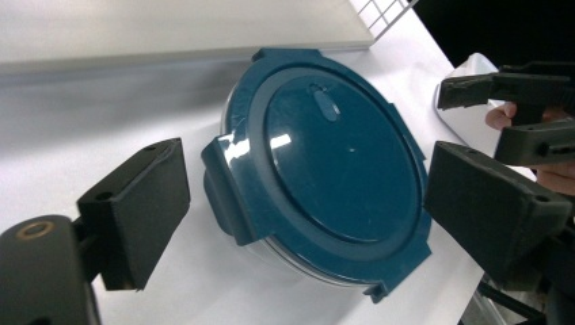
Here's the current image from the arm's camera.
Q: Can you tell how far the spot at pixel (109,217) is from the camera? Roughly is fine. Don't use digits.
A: seven centimetres
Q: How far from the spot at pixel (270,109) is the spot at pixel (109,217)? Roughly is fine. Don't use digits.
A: ten centimetres
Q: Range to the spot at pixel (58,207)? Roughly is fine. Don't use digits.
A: fifteen centimetres
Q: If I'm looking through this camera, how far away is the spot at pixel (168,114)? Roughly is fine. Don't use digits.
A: twenty centimetres
